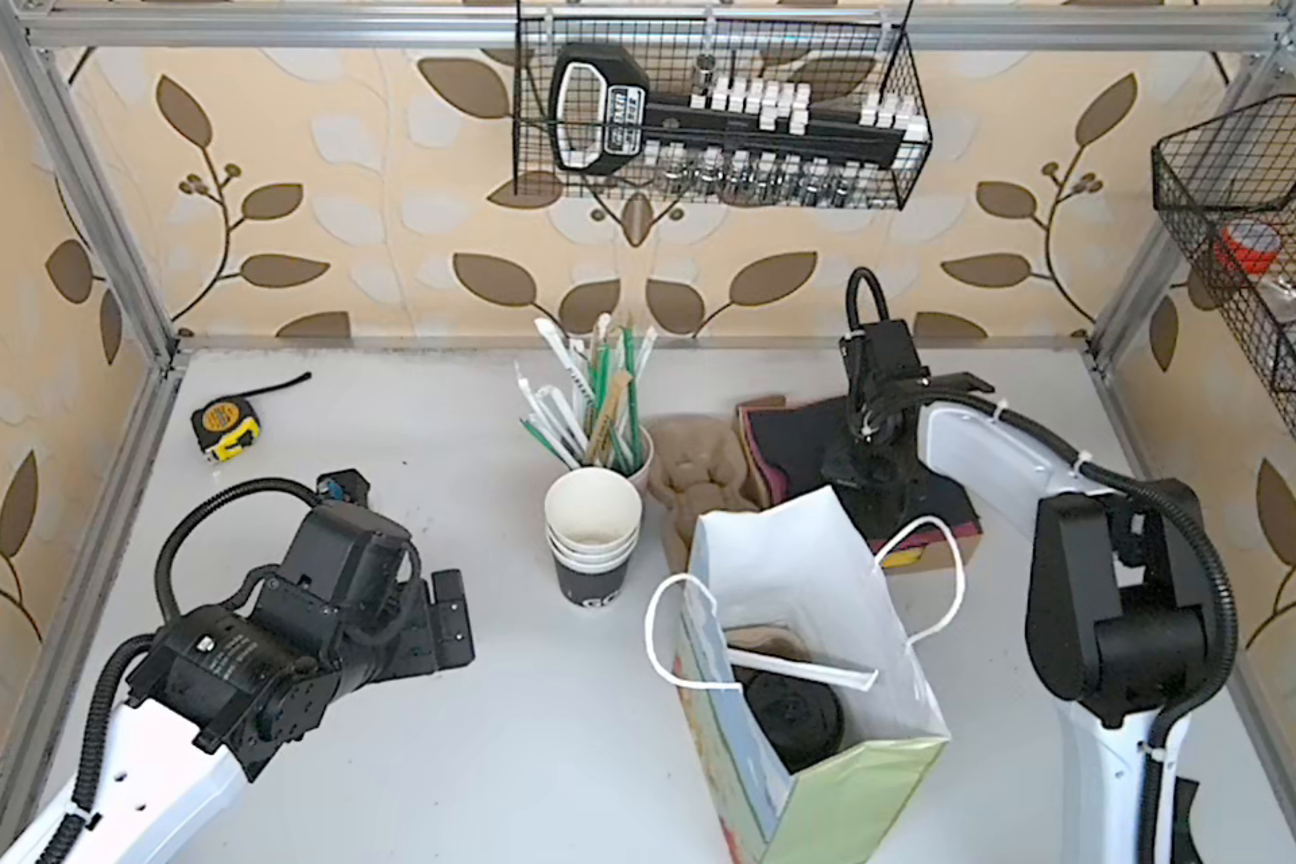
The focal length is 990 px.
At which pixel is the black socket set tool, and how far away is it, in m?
(604, 117), 0.858 m
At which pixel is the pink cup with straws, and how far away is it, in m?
(602, 423), 0.934 m
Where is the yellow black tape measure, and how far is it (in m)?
(221, 427), 1.110 m
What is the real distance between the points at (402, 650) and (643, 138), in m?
0.489
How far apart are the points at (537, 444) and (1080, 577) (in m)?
0.473
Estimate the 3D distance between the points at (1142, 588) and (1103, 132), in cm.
62.8
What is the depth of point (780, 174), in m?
0.896
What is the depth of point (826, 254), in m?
1.166
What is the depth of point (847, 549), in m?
0.764
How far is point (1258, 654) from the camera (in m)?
1.007
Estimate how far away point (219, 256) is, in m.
1.173
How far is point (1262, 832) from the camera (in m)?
0.860
